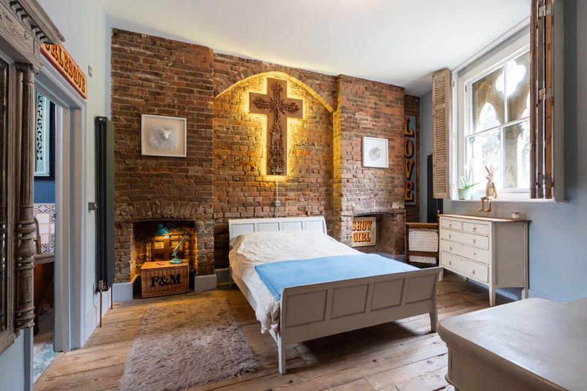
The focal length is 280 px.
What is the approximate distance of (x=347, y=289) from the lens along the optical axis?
2.31 metres

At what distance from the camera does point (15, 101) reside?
120 centimetres

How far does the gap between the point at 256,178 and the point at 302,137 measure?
1.07 m

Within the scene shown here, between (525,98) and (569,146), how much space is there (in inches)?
35.3

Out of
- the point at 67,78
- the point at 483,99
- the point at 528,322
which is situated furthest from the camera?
the point at 483,99

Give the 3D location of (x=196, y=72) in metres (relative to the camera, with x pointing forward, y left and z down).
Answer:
(3.86, 1.34, -1.70)

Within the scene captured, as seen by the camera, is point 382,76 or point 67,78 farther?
point 382,76

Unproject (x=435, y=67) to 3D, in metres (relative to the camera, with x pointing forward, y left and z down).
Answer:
(4.44, -2.26, -2.03)

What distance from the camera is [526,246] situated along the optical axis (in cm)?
333

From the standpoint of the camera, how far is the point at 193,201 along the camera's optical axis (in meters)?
3.82

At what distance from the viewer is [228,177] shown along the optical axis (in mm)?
4262

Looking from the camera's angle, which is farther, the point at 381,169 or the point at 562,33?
the point at 381,169

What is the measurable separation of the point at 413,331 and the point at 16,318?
2.92 meters

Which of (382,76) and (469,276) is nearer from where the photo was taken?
(469,276)

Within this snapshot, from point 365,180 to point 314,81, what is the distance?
190 cm

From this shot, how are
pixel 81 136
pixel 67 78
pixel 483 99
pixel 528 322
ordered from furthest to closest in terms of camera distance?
pixel 483 99 → pixel 81 136 → pixel 67 78 → pixel 528 322

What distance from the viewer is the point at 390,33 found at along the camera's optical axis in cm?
354

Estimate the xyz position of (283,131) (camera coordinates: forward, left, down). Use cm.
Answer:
(454, 16, -104)

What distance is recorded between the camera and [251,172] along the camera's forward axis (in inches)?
173

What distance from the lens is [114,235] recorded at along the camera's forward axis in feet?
10.5

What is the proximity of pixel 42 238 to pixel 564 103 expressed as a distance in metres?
6.21

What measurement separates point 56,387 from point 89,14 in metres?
3.14

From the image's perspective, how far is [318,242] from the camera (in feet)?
13.1
